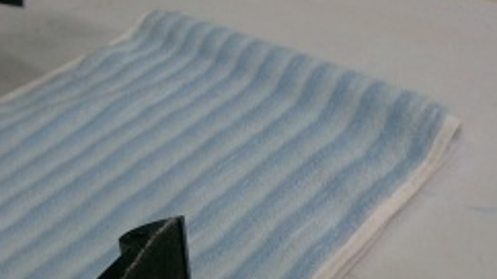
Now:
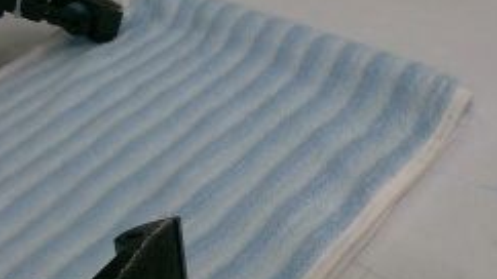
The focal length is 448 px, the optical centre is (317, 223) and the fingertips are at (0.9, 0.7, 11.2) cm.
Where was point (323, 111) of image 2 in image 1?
[324, 135]
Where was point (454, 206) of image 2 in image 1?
[443, 225]
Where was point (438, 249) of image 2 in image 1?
[427, 264]
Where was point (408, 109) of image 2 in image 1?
[402, 134]
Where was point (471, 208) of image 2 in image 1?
[458, 227]
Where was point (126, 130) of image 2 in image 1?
[136, 148]
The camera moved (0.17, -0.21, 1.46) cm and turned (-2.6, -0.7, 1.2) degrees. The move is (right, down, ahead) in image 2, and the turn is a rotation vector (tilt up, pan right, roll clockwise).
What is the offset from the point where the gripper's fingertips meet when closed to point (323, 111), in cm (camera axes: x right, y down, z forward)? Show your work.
In image 1: (324, 135)
Lens distortion: small
Corrected for the turn = (324, 135) rotated by (2.6, 0.7, -1.2) degrees = (327, 113)
Parallax in x = 327 − 323 = 4 px, too small to triangulate
Depth ≈ 23.2 cm
Right of the camera = (x − centre x) × depth ÷ focal length = (323 − 317) × 23.2 ÷ 448 = 0.3 cm
Down from the camera = (y − centre y) × depth ÷ focal length = (111 − 223) × 23.2 ÷ 448 = -5.8 cm
From the fingertips = (right, down, depth) − fingertips = (0.3, -5.8, 23.2) − (0.9, 0.7, 11.2) = (-0.6, -6.5, 12.0) cm
Between the fingers? no
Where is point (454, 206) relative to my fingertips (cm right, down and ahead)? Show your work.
In image 1: (443, 225)
Lens distortion: small
Corrected for the turn = (443, 225) rotated by (2.6, 0.7, -1.2) degrees = (449, 202)
Parallax in x = 449 − 454 = -5 px, too small to triangulate
Depth ≈ 18.5 cm
Right of the camera = (x − centre x) × depth ÷ focal length = (454 − 317) × 18.5 ÷ 448 = 5.7 cm
Down from the camera = (y − centre y) × depth ÷ focal length = (206 − 223) × 18.5 ÷ 448 = -0.7 cm
From the fingertips = (right, down, depth) − fingertips = (5.7, -0.7, 18.5) − (0.9, 0.7, 11.2) = (4.8, -1.4, 7.3) cm
Between the fingers? no
